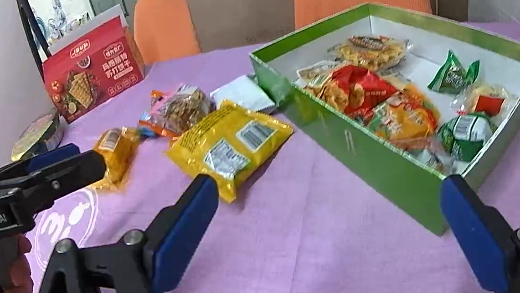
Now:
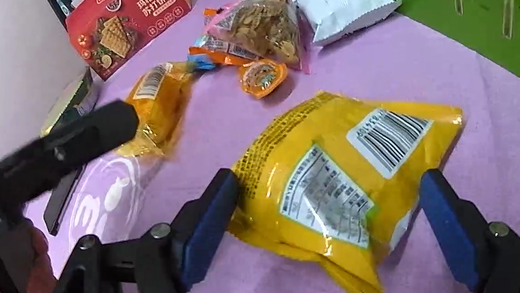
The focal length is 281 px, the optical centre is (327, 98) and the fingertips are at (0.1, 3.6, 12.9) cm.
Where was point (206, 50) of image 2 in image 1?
[150, 124]
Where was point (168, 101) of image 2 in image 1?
[122, 154]
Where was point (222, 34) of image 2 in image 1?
[160, 116]
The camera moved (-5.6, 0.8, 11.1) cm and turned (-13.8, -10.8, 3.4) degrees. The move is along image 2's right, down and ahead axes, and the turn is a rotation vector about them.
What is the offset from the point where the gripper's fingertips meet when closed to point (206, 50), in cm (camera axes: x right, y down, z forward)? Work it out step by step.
Match in image 1: (150, 124)
Lens distortion: too large to triangulate
Estimated depth ≈ 22.5 cm
Right of the camera ≈ -10.5 cm
Down from the camera ≈ -4.1 cm
From the fingertips = (right, down, depth) - fingertips = (-10.5, -4.1, 22.5) - (0.1, 3.6, 12.9) = (-10.6, -7.7, 9.6) cm
Between the fingers? no
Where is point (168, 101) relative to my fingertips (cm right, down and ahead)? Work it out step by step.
Match in image 1: (122, 154)
Lens distortion: too large to triangulate
Estimated depth ≈ 22.2 cm
Right of the camera ≈ -14.2 cm
Down from the camera ≈ 0.2 cm
From the fingertips = (right, down, depth) - fingertips = (-14.2, 0.2, 22.2) - (0.1, 3.6, 12.9) = (-14.3, -3.4, 9.3) cm
Between the fingers? no
